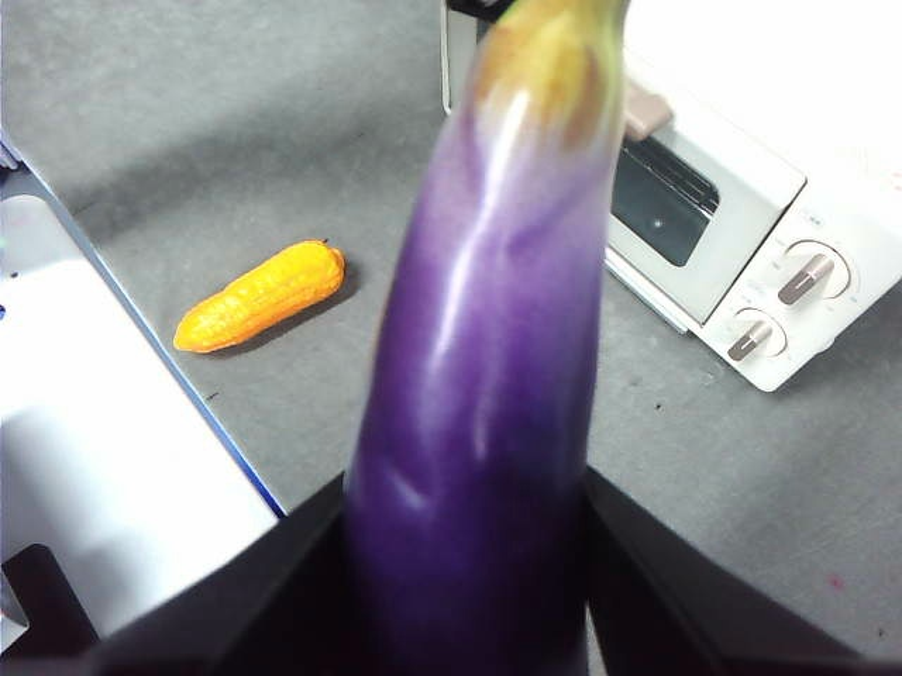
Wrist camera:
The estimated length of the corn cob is 141 mm.
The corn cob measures 44 mm across.
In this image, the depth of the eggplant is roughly 80 mm.
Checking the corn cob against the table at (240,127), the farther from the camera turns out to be the table.
